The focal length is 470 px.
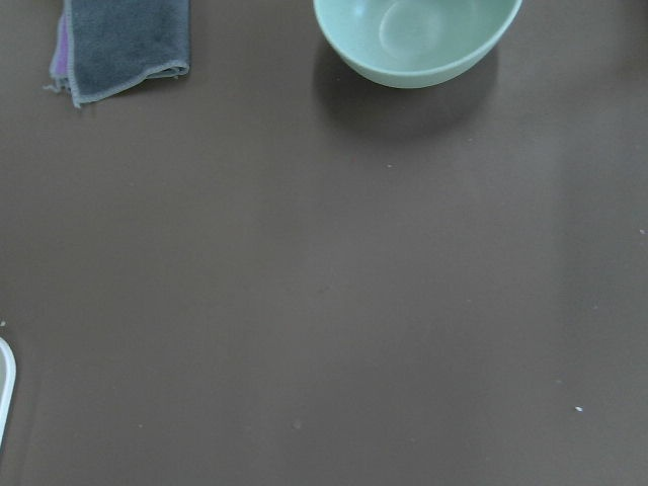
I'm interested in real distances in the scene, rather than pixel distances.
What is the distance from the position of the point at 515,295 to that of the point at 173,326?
244mm

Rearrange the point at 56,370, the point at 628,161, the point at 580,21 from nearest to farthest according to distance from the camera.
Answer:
the point at 628,161
the point at 580,21
the point at 56,370

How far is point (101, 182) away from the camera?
38.5 centimetres

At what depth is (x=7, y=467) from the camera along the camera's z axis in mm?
358

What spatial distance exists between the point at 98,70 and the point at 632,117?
40.7cm

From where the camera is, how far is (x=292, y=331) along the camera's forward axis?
33.2cm

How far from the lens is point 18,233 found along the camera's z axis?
0.393m

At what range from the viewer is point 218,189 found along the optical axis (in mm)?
363

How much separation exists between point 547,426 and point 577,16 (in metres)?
0.279

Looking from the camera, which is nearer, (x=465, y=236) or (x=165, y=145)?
(x=465, y=236)

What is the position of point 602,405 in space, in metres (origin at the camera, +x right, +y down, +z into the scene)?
(0.170, 0.100, 0.285)

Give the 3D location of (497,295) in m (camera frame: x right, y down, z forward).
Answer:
(0.113, 0.035, 0.308)

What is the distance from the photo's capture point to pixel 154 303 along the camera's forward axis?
0.357 metres

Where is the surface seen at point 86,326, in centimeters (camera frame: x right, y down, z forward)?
(-18.6, 6.6, 36.5)

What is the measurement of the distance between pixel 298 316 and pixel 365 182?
0.108 metres

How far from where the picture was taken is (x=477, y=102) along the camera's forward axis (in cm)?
33.3

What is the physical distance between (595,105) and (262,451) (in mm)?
327

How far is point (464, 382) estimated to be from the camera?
0.996ft

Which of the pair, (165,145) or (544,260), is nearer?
(544,260)

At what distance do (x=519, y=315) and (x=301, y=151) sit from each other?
0.630 ft

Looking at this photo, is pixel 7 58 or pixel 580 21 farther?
pixel 7 58

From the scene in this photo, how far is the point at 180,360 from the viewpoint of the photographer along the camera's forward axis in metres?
0.345

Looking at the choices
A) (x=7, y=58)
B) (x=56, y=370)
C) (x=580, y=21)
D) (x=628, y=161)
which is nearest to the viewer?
(x=628, y=161)
